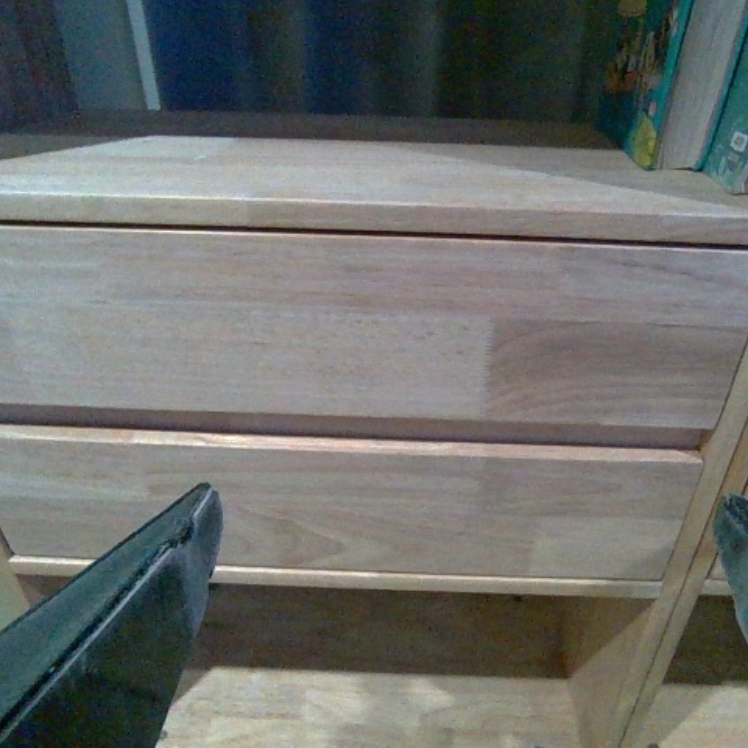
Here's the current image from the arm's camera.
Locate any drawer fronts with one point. [332, 328]
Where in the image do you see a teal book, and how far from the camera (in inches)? [692, 80], 16.1 inches
